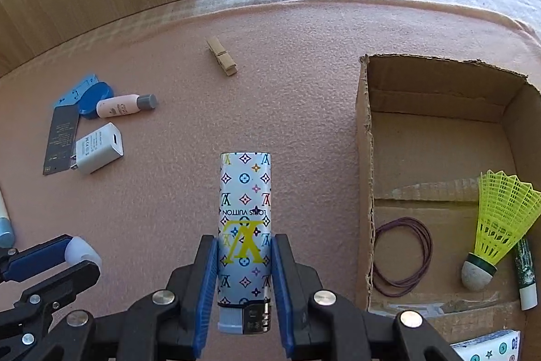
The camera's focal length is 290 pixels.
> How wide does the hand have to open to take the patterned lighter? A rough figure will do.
Approximately 21 millimeters
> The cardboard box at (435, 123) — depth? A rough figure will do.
Approximately 189 millimeters
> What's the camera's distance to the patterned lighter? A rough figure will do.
Approximately 113 millimeters
